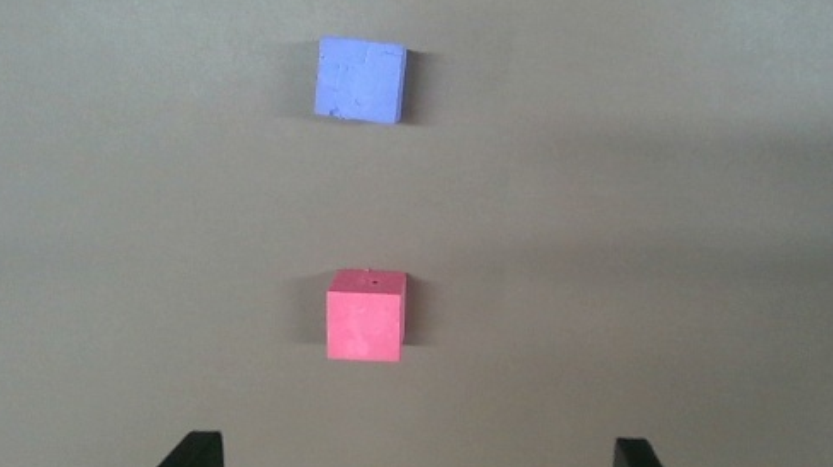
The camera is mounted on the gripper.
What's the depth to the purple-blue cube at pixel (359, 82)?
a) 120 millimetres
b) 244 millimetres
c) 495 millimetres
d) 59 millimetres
c) 495 millimetres
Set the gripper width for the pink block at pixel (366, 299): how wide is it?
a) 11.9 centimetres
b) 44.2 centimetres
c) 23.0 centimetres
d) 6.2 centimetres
d) 6.2 centimetres
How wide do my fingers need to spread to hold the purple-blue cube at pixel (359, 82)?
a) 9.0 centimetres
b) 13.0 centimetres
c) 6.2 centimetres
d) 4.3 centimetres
c) 6.2 centimetres
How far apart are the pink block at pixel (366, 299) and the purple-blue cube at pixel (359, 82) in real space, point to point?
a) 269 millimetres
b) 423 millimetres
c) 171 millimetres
c) 171 millimetres
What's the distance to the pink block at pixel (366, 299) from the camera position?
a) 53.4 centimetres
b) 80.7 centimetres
a) 53.4 centimetres
